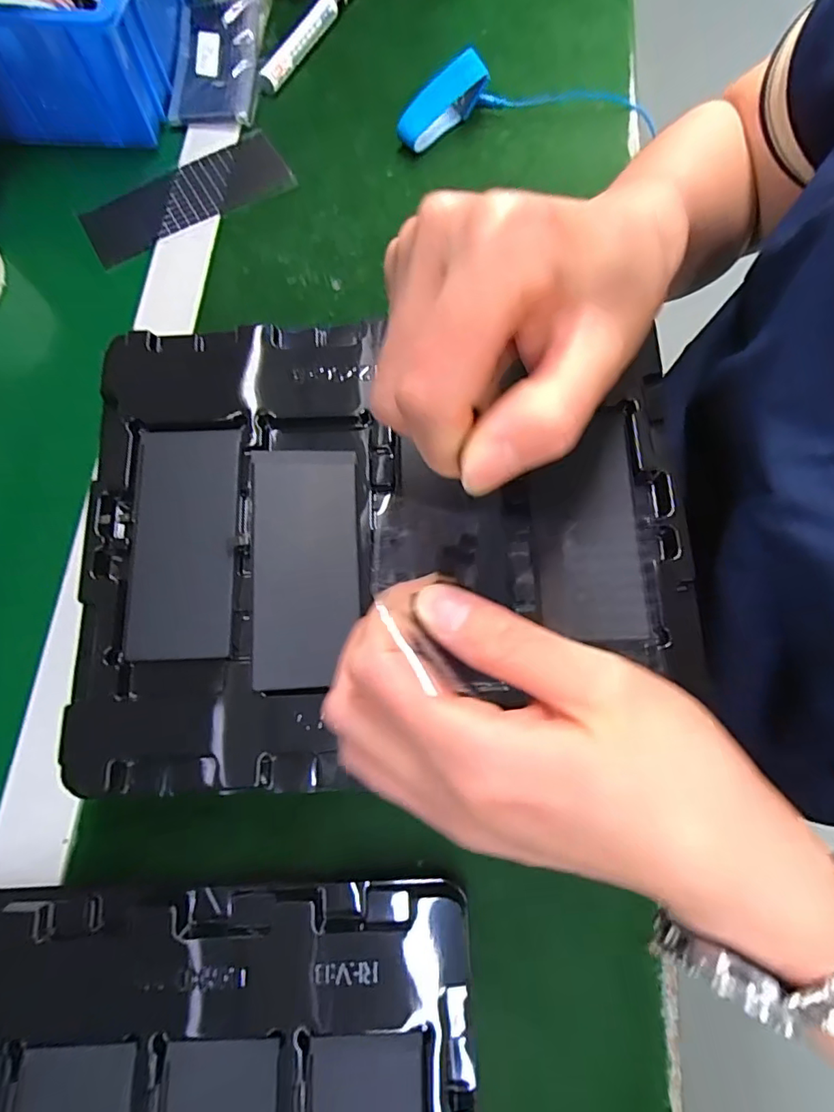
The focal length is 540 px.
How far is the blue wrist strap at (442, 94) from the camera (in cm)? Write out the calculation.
Endpoints: (400, 142), (485, 66)
Actual size ≈ 8.2 cm
Size in pixels = √((485 − 400)² + (142 − 66)²) = 114 px
Distance from the camera = focal length × actual size / size in pixels = 540 × 8.2 / 114 = 38.8 cm
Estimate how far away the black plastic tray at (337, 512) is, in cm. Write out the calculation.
Endpoints: (82, 559), (691, 559)
Actual size ≈ 28.3 cm
Size in pixels = 691 − 82 = 609 px
Distance from the camera = focal length × actual size / size in pixels = 540 × 28.3 / 609 = 25.1 cm
